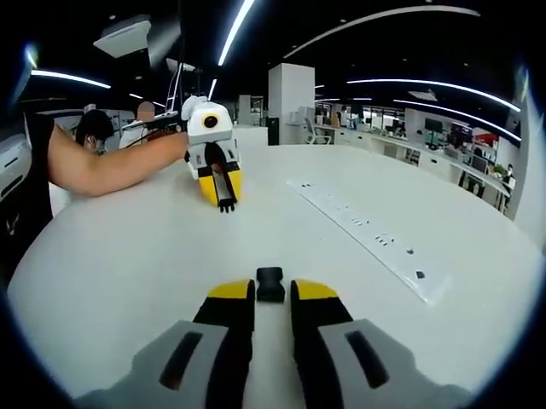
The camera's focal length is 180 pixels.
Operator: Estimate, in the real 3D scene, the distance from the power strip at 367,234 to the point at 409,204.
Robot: 153 mm
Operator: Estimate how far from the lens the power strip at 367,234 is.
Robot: 180 mm
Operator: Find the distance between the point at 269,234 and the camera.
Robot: 187 mm
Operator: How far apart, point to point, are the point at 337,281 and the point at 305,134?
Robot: 3890 mm
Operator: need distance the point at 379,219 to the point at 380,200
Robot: 67 mm
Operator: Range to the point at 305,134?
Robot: 3631 mm
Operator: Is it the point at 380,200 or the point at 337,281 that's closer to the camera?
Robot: the point at 337,281
